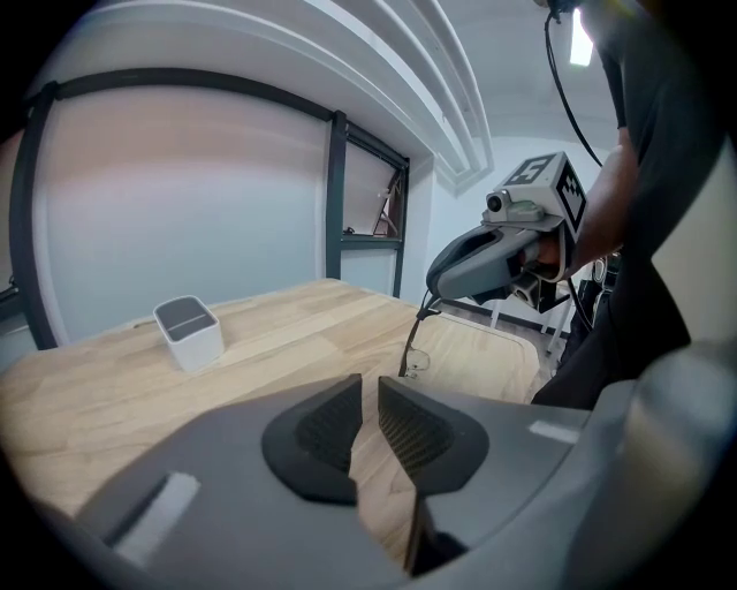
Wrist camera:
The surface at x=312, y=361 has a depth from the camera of 10.9 inches.
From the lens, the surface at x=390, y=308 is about 20.3 inches away.
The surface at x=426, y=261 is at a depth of 70.6 inches.
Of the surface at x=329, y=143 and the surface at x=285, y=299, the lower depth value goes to the surface at x=285, y=299.
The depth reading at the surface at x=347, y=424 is 3.5 inches.
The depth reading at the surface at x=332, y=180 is 40.7 inches.
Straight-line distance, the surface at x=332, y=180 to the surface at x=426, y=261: 48.3 inches.
